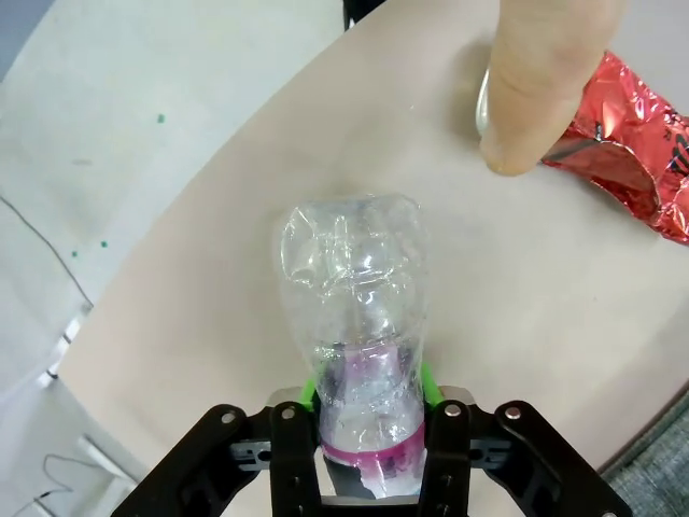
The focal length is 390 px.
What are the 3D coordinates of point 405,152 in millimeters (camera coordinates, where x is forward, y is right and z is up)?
(144, 22, 43)

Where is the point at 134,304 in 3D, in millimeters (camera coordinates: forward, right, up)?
(161, -99, -18)

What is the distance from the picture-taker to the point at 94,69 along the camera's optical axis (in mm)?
923

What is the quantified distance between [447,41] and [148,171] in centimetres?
109.0

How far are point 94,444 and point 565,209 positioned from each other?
1759 mm

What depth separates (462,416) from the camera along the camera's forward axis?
10.1 centimetres

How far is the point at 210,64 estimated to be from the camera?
36.67 inches

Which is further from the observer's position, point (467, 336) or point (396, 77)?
point (467, 336)

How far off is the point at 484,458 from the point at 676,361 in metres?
0.175

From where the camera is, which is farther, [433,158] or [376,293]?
[433,158]

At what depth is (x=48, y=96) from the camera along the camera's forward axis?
0.937m

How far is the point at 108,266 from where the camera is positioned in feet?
3.534

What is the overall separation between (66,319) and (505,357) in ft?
4.725

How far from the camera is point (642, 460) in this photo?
17.2 cm

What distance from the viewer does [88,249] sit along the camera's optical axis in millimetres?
1064

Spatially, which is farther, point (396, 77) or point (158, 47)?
point (158, 47)

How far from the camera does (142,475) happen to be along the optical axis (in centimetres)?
128.1
